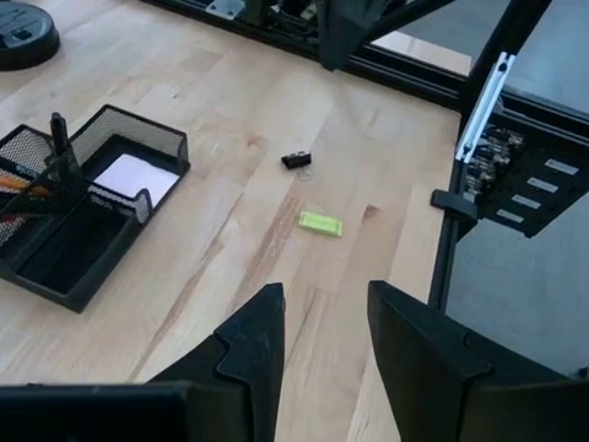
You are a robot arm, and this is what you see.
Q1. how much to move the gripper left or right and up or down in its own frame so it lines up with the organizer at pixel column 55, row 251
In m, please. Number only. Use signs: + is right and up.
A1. (-0.233, -0.097)

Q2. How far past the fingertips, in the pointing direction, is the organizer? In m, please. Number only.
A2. 0.250

